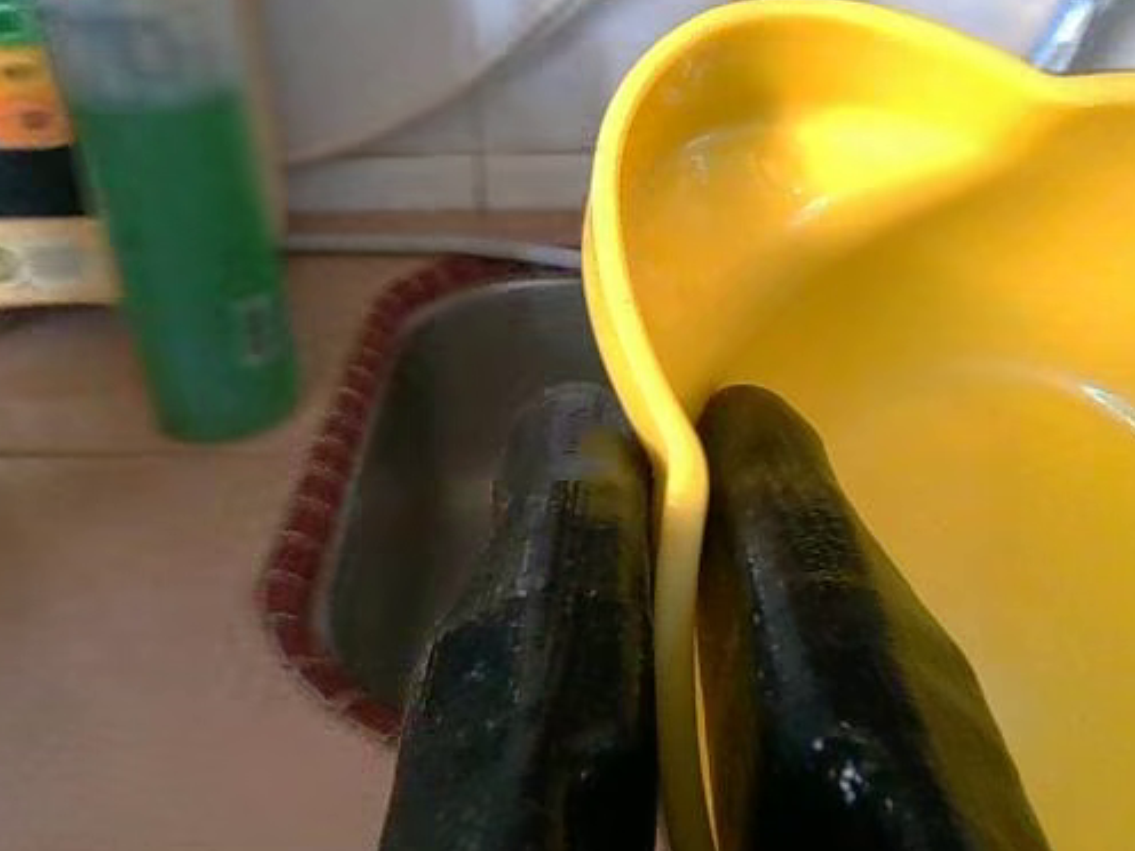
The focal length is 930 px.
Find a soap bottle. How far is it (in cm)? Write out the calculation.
Position in the image: (140, 28)
Opposite edges: (81, 158), (247, 116)
Apparent span = √((247 − 81)² + (158 − 116)²) = 171 px
Real span ≈ 5.6 cm
Distance = focal length × real span / apparent span = 930 × 5.6 / 171 = 30.5 cm
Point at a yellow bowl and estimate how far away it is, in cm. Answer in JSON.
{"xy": [1026, 289], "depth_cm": 13.1}
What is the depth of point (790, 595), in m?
0.063
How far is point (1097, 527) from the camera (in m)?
0.133
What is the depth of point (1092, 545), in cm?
13.2
